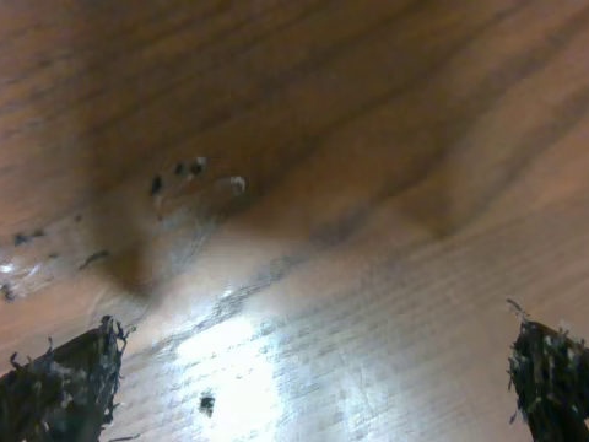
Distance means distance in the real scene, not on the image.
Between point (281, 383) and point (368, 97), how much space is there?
95 millimetres

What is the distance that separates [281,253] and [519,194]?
0.078 metres

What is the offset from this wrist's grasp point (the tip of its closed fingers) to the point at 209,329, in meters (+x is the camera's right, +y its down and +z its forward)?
(-0.029, 0.000, 0.032)

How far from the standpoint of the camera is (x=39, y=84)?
0.358 ft

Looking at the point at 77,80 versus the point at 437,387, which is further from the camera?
the point at 437,387

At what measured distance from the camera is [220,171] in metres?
0.117

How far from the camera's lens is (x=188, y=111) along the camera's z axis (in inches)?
4.44

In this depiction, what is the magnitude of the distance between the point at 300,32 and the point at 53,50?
0.219 feet

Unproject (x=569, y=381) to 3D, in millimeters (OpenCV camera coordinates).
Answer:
(50, 29, 70)

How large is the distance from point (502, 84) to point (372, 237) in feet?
0.198

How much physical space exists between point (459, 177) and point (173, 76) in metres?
0.089

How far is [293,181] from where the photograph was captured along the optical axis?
11.9 cm

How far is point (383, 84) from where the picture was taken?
115 mm

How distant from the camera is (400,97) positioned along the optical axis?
0.116 metres

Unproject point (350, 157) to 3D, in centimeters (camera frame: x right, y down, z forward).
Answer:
(1.7, -1.9, 11.8)

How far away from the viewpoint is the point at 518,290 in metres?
0.131

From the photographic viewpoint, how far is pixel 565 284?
0.433 feet

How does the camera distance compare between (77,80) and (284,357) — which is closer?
(77,80)

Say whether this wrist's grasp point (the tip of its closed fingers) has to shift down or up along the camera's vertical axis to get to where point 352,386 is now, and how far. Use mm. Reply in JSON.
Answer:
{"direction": "down", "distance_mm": 21}

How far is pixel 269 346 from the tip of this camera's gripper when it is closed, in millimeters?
36

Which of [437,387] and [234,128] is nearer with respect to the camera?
[234,128]

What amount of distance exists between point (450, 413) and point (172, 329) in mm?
101

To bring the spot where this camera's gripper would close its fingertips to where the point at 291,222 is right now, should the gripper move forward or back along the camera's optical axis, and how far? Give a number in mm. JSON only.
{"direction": "forward", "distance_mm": 26}

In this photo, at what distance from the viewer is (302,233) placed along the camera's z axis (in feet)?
0.401

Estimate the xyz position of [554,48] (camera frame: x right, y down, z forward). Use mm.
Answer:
(78, -52, 116)
